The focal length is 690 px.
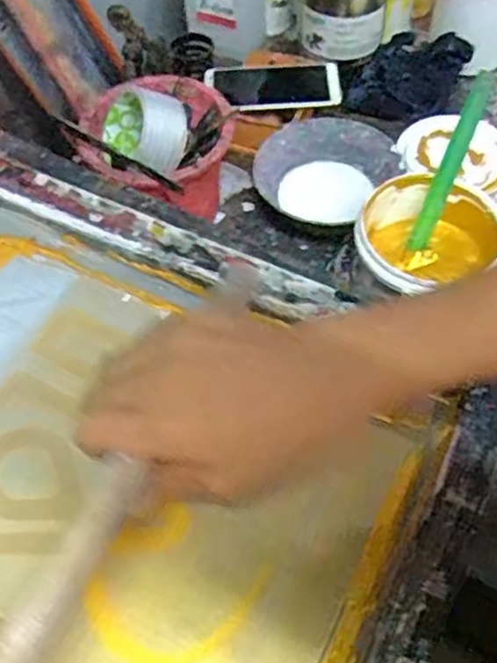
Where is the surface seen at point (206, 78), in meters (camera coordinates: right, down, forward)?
(-0.051, -0.309, 0.821)

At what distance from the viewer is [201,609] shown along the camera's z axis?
39.5 centimetres

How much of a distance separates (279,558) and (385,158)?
1.559 ft

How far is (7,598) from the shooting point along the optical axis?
403 millimetres

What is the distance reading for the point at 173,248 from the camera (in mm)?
500

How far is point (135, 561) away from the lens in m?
0.41

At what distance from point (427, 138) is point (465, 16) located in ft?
0.66

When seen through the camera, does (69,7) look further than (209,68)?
No

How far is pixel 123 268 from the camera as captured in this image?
0.52m

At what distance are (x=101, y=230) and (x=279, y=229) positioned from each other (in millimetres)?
287

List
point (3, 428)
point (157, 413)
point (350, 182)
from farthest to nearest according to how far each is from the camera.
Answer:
point (350, 182), point (3, 428), point (157, 413)

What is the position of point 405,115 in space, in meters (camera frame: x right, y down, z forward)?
(0.194, -0.267, 0.838)

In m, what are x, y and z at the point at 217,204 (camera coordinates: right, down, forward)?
(-0.036, -0.146, 0.778)

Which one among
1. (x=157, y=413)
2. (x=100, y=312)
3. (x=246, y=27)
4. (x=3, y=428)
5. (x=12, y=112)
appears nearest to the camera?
(x=157, y=413)

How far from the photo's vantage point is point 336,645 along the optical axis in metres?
0.38

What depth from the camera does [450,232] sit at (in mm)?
635

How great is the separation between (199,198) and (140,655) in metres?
0.51

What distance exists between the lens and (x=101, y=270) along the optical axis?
1.725 ft

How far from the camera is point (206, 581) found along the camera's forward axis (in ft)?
1.32

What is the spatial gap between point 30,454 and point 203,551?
0.13 meters

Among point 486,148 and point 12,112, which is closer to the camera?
point 12,112

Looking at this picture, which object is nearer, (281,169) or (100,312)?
(100,312)

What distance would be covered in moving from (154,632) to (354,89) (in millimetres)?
663
